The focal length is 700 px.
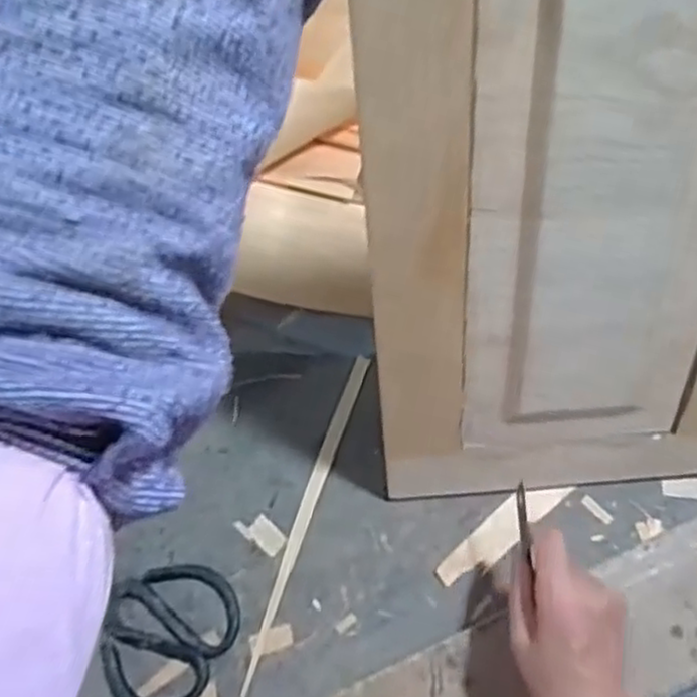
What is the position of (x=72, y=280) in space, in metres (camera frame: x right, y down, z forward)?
(-0.063, -0.018, 0.178)

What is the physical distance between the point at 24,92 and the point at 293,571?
1.779ft

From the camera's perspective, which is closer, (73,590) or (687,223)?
(73,590)

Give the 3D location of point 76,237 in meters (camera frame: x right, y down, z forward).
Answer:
(-0.063, -0.028, 0.179)

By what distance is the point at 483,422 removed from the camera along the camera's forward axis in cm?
58.3

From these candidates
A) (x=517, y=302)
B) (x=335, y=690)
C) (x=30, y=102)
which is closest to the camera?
(x=30, y=102)

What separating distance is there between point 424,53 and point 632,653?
1.650ft

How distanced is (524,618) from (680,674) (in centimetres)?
17.3

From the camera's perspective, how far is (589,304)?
0.47 metres

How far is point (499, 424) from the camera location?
23.08 inches

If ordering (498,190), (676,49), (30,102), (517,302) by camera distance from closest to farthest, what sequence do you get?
(30,102) < (676,49) < (498,190) < (517,302)

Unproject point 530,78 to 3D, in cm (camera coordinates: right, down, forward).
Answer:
(9.8, -14.5, 35.1)

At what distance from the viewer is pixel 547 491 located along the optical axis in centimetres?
65.0

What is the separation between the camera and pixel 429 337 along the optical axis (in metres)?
0.51

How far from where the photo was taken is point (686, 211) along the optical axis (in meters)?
0.41

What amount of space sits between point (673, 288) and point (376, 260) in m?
0.21

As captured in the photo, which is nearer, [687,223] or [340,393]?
[687,223]

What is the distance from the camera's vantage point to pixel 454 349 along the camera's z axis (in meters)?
0.52

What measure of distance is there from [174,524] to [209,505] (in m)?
0.03

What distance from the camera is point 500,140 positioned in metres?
0.38

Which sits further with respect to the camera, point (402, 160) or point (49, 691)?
point (402, 160)

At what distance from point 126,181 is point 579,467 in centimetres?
53.2

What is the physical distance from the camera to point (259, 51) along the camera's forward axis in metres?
0.20
